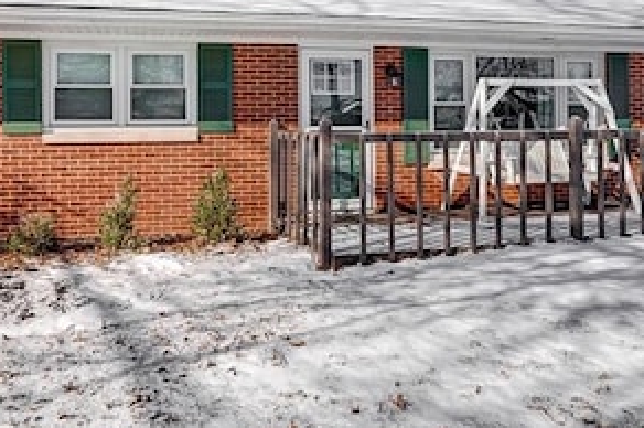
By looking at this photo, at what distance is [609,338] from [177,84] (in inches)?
234

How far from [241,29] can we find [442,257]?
12.7ft

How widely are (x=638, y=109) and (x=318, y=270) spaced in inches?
263

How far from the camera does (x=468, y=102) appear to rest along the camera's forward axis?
423 inches

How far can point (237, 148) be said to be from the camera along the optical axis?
956cm

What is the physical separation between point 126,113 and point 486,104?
451 cm

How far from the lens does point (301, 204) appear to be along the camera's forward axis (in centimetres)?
793

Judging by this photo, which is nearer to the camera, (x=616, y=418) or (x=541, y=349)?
(x=616, y=418)

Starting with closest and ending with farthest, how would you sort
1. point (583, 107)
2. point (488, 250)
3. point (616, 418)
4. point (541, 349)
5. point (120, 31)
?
point (616, 418) < point (541, 349) < point (488, 250) < point (120, 31) < point (583, 107)

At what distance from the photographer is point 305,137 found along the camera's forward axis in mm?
7534

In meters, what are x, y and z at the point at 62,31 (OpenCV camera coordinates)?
(-2.97, -2.08, 8.56)

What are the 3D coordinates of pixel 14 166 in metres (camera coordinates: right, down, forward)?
(-3.48, -0.54, 8.60)

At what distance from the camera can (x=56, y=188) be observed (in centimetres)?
878

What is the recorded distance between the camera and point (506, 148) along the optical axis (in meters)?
11.1

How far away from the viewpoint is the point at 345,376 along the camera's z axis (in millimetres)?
4454

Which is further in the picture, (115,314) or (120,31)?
(120,31)

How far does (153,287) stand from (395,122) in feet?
15.5

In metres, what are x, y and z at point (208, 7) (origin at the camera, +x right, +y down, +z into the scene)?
(-1.36, -2.46, 8.99)

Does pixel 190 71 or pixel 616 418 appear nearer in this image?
pixel 616 418

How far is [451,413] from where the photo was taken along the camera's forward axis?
4.04 meters

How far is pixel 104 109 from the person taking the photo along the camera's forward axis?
354 inches

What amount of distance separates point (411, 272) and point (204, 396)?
286 centimetres

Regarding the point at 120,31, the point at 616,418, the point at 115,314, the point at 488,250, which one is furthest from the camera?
the point at 120,31
